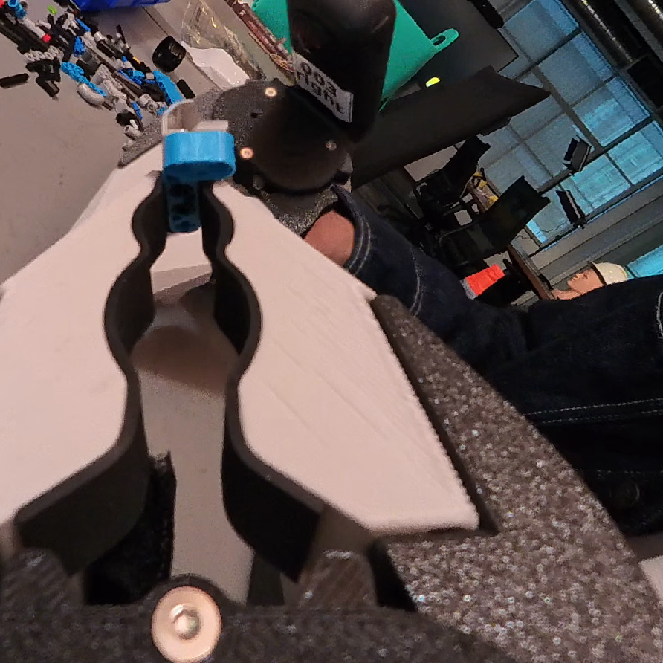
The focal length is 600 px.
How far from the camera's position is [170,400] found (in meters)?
0.28

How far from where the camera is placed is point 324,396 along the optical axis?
82mm

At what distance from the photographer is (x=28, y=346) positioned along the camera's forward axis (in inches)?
3.10

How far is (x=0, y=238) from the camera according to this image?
24.0cm

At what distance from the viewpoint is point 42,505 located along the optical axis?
63mm

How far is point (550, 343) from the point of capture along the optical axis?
17.59 inches
